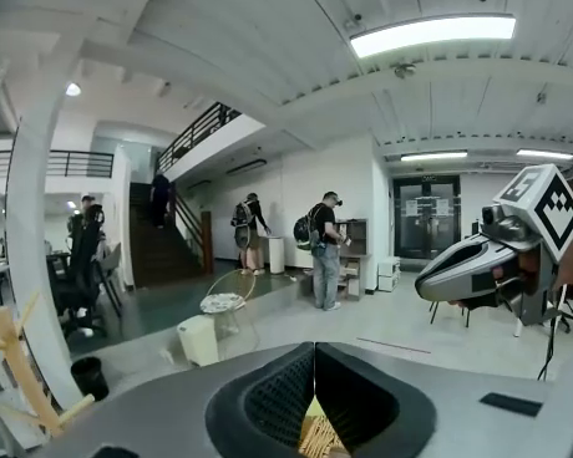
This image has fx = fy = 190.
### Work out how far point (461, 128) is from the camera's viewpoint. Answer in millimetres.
2265 millimetres or so.

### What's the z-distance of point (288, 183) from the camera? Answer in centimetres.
Depth: 395 centimetres.

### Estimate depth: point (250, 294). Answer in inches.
It's about 98 inches away.

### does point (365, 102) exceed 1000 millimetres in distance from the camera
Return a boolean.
True

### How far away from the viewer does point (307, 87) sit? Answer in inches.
The depth is 82 inches.

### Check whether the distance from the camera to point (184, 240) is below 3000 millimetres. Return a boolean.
False

